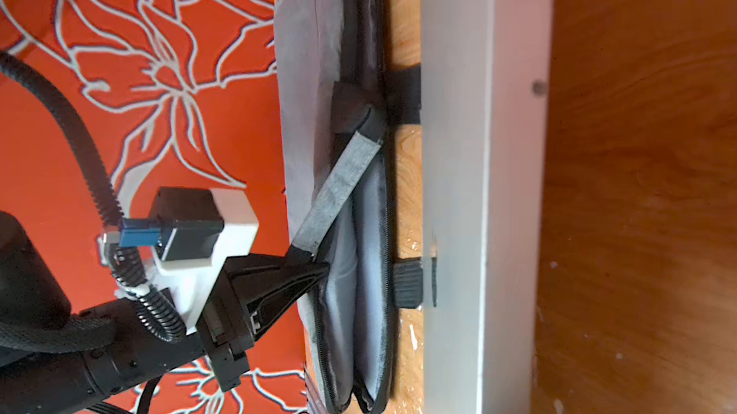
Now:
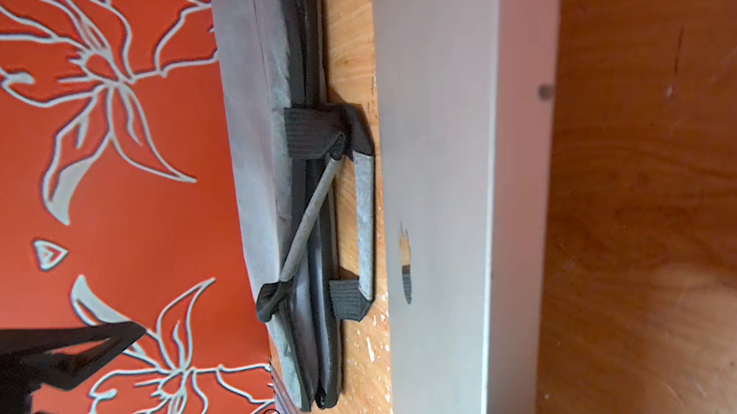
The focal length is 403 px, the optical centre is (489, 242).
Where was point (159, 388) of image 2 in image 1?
[199, 388]
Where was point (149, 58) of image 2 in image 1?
[211, 70]
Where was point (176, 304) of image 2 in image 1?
hidden
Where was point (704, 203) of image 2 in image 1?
out of view
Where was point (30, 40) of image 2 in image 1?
[109, 52]
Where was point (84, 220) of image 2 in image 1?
hidden
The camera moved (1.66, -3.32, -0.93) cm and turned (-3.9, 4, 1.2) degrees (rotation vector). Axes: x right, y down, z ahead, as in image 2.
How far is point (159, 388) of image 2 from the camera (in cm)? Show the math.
In image 1: (199, 388)
Lens distortion: small, but non-square pixels can throw off triangulation
Depth by eye ≈ 71.1 cm
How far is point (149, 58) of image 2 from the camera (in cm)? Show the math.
In image 1: (211, 70)
Lens distortion: small, but non-square pixels can throw off triangulation
Depth by eye ≈ 62.2 cm
